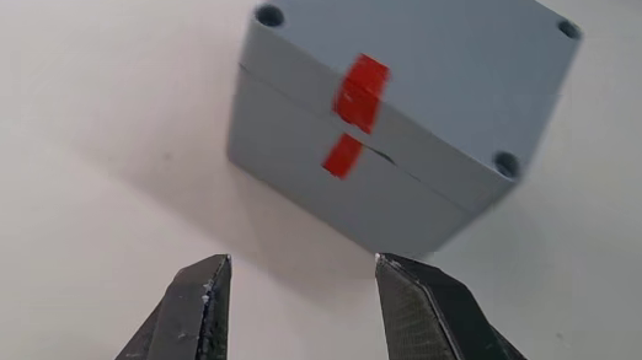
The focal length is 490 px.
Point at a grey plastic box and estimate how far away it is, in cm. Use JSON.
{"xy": [357, 191], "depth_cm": 15.4}
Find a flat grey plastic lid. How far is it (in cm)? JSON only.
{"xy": [411, 53], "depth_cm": 13.2}
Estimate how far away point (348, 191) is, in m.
0.156
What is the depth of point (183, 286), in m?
0.076
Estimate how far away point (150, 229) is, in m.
0.164
